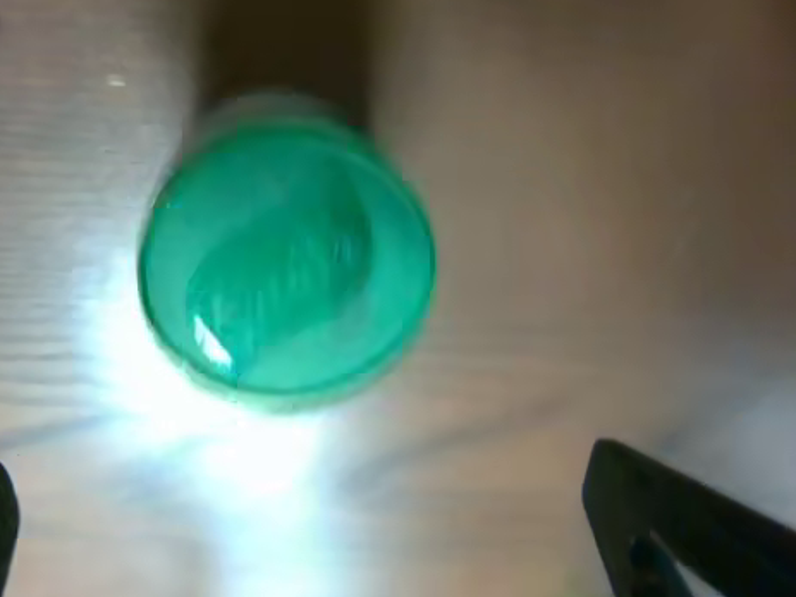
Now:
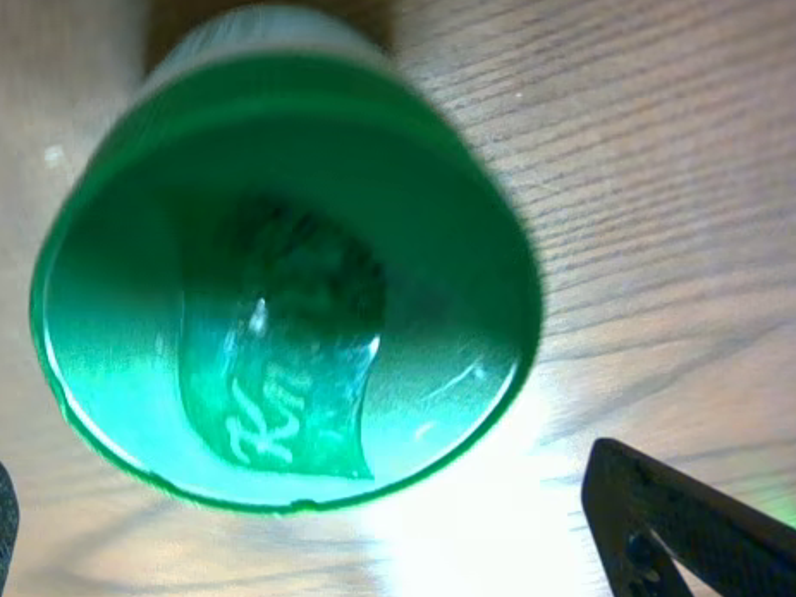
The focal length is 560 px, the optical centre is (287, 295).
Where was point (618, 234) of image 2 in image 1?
[484, 298]
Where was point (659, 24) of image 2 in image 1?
[539, 161]
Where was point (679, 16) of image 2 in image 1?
[552, 160]
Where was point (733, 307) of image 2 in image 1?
[545, 383]
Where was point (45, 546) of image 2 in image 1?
out of view
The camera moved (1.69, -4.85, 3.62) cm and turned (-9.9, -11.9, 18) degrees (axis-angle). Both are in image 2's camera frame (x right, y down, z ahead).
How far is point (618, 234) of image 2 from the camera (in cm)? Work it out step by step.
Match in image 1: (484, 298)
Lens distortion: small
Without the rotation = (484, 298) rotated by (9.9, 11.9, -18) degrees = (606, 107)
Disparity in y = 107 - 234 = -127 px
Pixels from centre = 107 - 295 = -188 px
Depth = (focal length · move down - pixels from centre · move ahead) / disparity = (560 · (-4.85) - (-188) · 3.62) / (-127) = (-2716 - (-680.56)) / (-127) = -2035.44 / (-127) = 16.0 cm
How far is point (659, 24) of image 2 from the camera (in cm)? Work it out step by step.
Match in image 1: (539, 161)
Lens distortion: small
Without the rotation = (539, 161) rotated by (9.9, 11.9, -18) degrees = (636, -79)
Disparity in y = -79 - 24 = -103 px
Pixels from centre = -79 - 295 = -374 px
Depth = (focal length · move down - pixels from centre · move ahead) / disparity = (560 · (-4.85) - (-374) · 3.62) / (-103) = (-2716 - (-1353.88)) / (-103) = -1362.12 / (-103) = 13.2 cm
